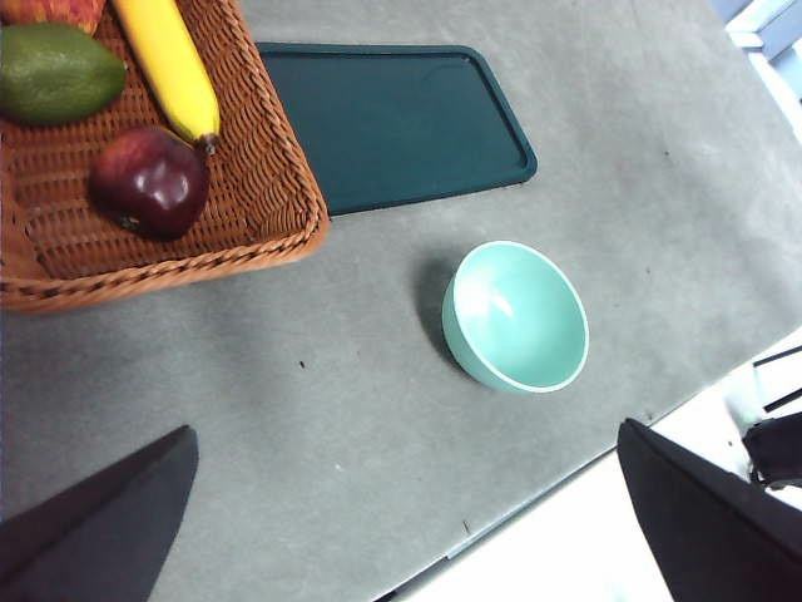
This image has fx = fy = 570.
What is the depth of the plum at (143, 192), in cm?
33.7
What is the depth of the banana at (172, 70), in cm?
38.0
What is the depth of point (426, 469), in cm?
39.7
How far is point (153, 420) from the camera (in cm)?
33.2
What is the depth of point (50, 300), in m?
0.281
